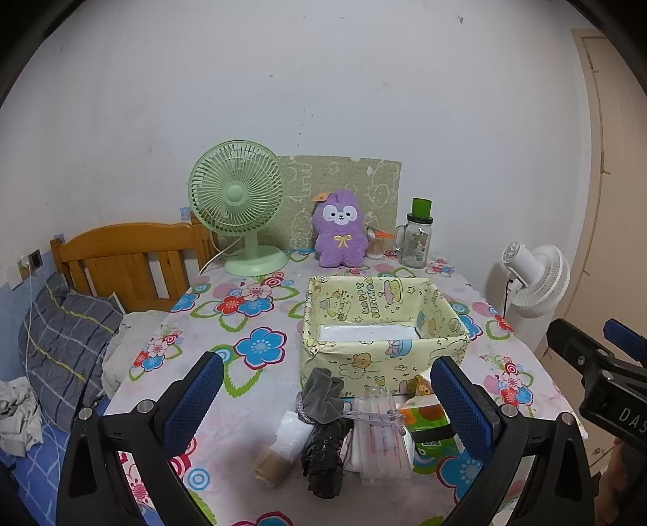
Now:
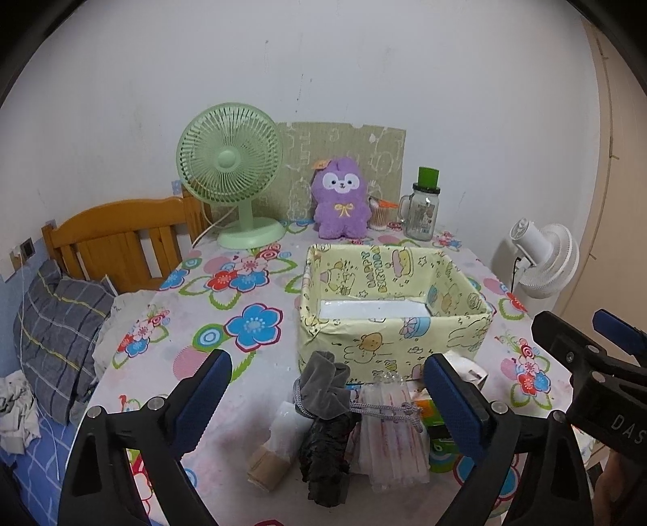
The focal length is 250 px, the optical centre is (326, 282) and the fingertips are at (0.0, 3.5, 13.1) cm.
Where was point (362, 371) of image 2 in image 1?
[355, 385]
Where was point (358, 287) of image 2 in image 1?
[354, 314]
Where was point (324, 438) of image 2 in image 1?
[322, 438]
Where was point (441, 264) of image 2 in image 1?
[428, 292]
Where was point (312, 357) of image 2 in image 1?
[312, 373]
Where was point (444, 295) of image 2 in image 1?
[429, 320]
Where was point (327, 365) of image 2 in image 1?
[325, 379]
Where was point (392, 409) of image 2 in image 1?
[379, 416]
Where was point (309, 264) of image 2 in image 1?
[310, 293]
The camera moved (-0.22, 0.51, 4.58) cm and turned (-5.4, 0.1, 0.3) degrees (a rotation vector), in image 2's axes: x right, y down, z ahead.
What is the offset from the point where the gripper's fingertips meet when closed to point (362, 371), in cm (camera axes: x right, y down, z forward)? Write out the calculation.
In image 1: (355, 385)
Lens distortion: too large to triangulate
Estimated depth ≈ 24.0 cm
Right of the camera ≈ 3.7 cm
Down from the camera ≈ 9.0 cm
Offset = (right, down, depth) − fingertips = (3.7, 9.0, 24.0) − (0.0, 3.5, 13.1) = (3.7, 5.5, 10.9) cm
Between the fingers? no
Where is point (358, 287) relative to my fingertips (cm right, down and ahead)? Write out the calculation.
In image 1: (354, 314)
Lens distortion: small
Without the rotation = (354, 314) rotated by (5.4, -0.1, -0.3) degrees = (353, 290)
Disparity in x = 353 − 358 = -5 px, too small to triangulate
Estimated depth ≈ 35.6 cm
Right of the camera = (x − centre x) × depth / focal length = (358 − 326) × 35.6 / 250 = 4.6 cm
Down from the camera = (y − centre y) × depth / focal length = (287 − 282) × 35.6 / 250 = 0.7 cm
Offset = (right, down, depth) − fingertips = (4.6, 0.7, 35.6) − (0.0, 3.5, 13.1) = (4.6, -2.8, 22.5) cm
Between the fingers? no
